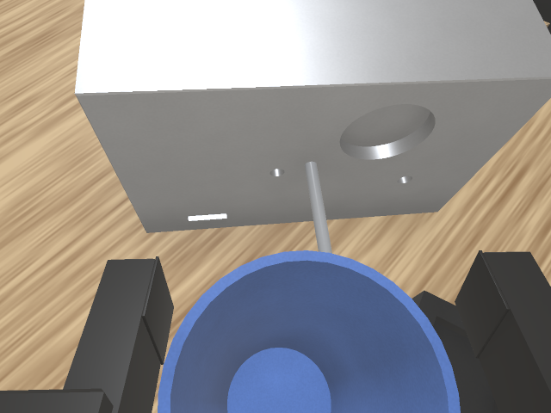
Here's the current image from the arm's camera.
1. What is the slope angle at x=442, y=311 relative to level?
0 degrees
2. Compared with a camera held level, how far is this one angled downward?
64 degrees
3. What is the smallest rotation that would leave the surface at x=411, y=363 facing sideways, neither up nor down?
7 degrees
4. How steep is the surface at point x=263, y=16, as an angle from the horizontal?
0 degrees
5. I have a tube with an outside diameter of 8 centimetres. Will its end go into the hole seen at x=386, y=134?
no
